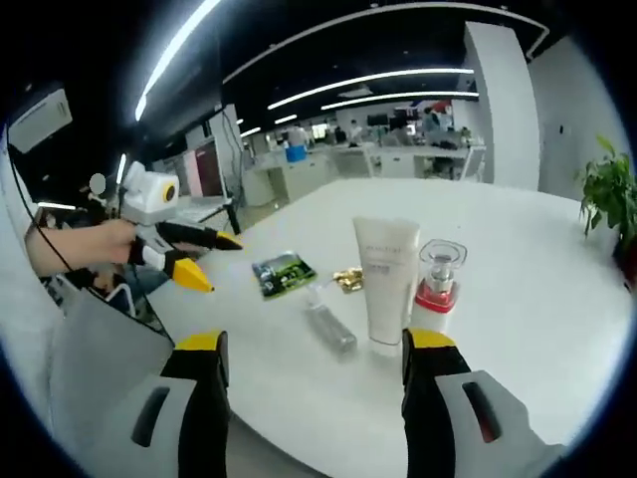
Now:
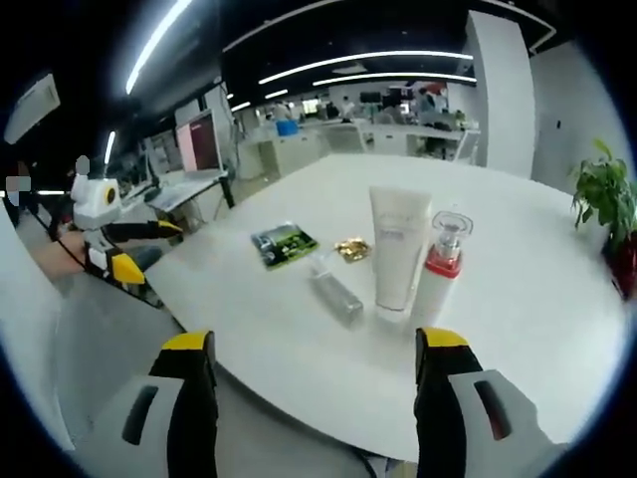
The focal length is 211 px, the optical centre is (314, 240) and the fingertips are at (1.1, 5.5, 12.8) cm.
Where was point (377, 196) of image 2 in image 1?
[362, 228]
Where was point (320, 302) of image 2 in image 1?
[315, 335]
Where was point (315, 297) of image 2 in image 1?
[310, 329]
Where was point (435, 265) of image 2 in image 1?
[426, 300]
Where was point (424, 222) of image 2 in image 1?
[411, 255]
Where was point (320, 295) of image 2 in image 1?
[316, 327]
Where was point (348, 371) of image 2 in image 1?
[337, 407]
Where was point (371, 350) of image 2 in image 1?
[364, 385]
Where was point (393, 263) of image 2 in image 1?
[382, 297]
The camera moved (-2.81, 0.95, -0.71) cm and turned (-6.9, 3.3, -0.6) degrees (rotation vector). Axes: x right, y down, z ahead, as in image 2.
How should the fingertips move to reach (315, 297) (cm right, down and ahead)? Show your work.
Same point in image 1: (310, 329)
Lens distortion: small
With the camera's turn undone = (310, 329) rotated by (6.9, -3.3, 0.6) degrees = (297, 300)
Disparity in x = 297 - 315 = -18 px
Pixels from centre = 297 - 314 = -17 px
Depth = (focal length × move right - pixels from centre × move ahead) / disparity = (211 × (-2.81) - (-17) × (-0.71)) / (-18) = (-592.91 - 12.07) / (-18) = -604.98 / (-18) = 33.6 cm
Right of the camera ≈ 0.0 cm
Down from the camera ≈ 9.3 cm
From the fingertips = (right, down, depth) - fingertips = (0.0, 9.3, 33.6) - (1.1, 5.5, 12.8) = (-1.1, 3.8, 20.8) cm
Would closing now pinch that exact spot? no
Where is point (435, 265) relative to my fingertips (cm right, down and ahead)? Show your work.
Same point in image 1: (426, 300)
Lens distortion: too large to triangulate
Estimated depth ≈ 17.3 cm
Right of the camera ≈ 11.2 cm
Down from the camera ≈ 2.4 cm
From the fingertips = (right, down, depth) - fingertips = (11.2, 2.4, 17.3) - (1.1, 5.5, 12.8) = (10.1, -3.1, 4.5) cm
Would closing now pinch that exact spot? no
